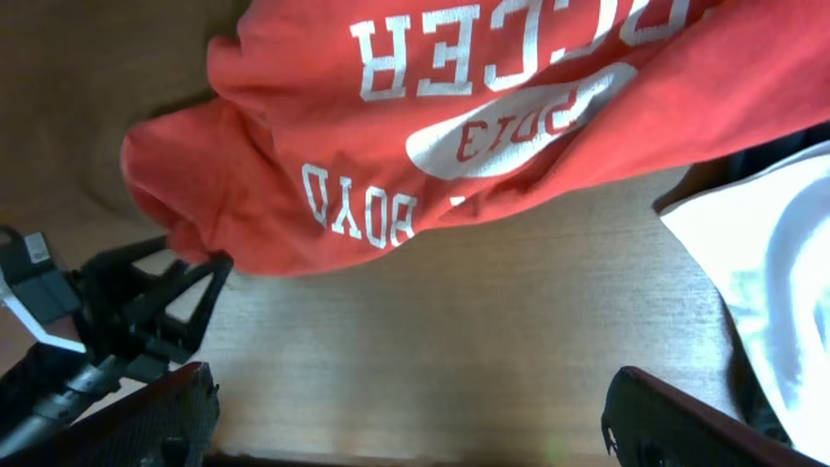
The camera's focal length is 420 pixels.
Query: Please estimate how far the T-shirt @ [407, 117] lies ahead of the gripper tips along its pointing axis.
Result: about 21.0 cm
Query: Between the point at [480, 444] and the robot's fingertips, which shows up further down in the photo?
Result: the point at [480, 444]
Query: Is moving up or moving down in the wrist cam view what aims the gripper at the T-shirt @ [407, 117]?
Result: up
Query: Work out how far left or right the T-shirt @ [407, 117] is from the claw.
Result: 0.4 cm left
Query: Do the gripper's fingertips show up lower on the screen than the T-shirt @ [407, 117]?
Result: yes
